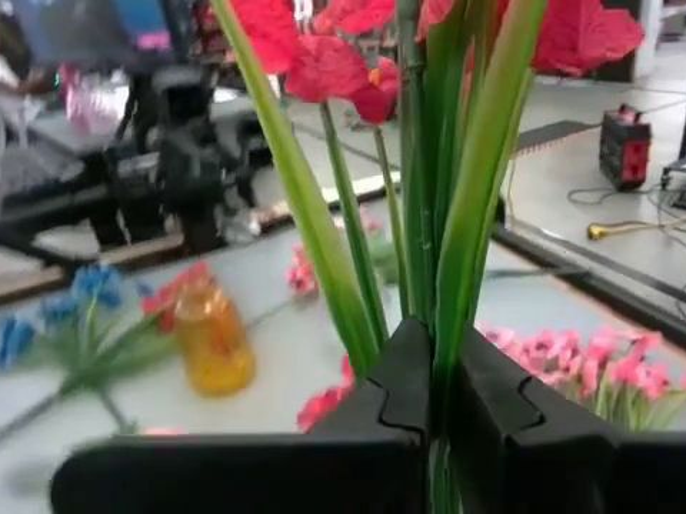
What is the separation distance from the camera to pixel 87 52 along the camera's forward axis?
1109 millimetres

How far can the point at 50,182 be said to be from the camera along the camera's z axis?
90.3 centimetres

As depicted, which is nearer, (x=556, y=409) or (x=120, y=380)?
(x=556, y=409)

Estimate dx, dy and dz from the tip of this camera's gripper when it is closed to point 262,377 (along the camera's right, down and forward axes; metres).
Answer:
(-0.099, 0.099, 0.354)

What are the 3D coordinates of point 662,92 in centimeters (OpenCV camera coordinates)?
(327.4, -169.6, 441.7)

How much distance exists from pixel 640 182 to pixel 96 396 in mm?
3141

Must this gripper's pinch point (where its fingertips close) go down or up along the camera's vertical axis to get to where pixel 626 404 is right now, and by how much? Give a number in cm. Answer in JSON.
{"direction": "down", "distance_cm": 9.4}

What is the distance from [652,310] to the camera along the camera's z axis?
436 mm

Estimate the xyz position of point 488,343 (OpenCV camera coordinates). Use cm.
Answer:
(2.8, 1.6, 8.5)

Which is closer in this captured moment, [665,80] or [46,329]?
[46,329]

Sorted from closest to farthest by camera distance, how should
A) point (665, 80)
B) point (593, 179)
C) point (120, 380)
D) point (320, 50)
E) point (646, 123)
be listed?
point (320, 50) → point (120, 380) → point (646, 123) → point (593, 179) → point (665, 80)

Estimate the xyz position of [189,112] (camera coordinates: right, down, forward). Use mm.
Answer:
(-166, -158, 522)

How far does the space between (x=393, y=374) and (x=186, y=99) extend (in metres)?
0.513

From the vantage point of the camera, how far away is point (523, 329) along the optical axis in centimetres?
46.1

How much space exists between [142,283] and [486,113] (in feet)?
2.110

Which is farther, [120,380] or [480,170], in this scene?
[120,380]

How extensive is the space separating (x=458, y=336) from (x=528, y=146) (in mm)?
4121

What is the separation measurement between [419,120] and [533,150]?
12.954 ft

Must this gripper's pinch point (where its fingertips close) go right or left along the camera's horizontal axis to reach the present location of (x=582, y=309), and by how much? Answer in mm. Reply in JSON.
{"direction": "right", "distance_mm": 235}

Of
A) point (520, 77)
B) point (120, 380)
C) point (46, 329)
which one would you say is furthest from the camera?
point (46, 329)

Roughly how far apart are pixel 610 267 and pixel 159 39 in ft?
6.566

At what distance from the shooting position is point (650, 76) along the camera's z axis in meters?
4.926

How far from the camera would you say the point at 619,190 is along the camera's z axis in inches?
108.42

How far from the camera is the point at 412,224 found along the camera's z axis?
107 mm

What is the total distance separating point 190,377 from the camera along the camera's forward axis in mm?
451

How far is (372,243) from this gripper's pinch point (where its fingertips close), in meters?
0.547

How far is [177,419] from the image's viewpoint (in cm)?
42.9
